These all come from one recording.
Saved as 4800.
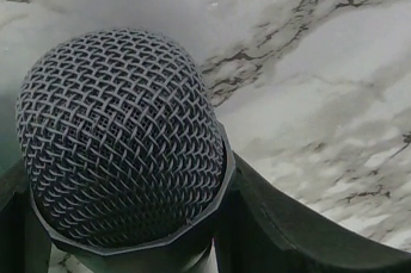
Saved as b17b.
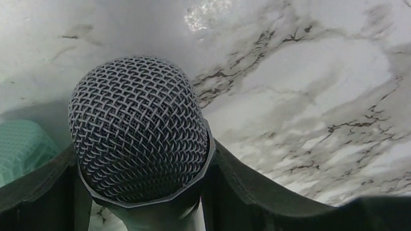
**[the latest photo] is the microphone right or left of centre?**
left

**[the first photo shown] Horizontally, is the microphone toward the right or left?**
left

